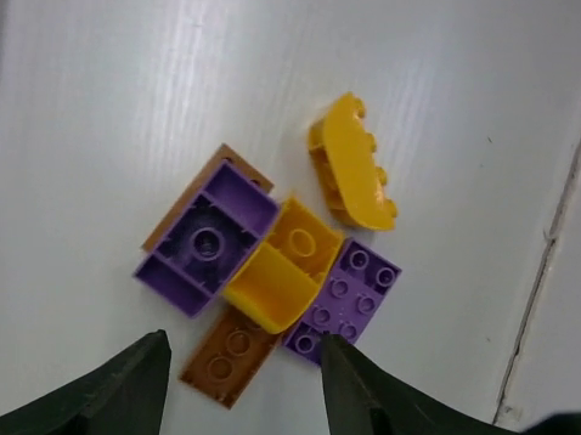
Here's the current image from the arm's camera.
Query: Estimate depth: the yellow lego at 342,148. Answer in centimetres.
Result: 20.8
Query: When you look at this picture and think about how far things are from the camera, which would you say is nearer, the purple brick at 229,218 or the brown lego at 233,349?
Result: purple brick
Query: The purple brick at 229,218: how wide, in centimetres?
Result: 3.1
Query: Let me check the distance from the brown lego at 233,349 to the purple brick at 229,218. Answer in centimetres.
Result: 7.7
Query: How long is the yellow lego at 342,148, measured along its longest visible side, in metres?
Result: 0.054
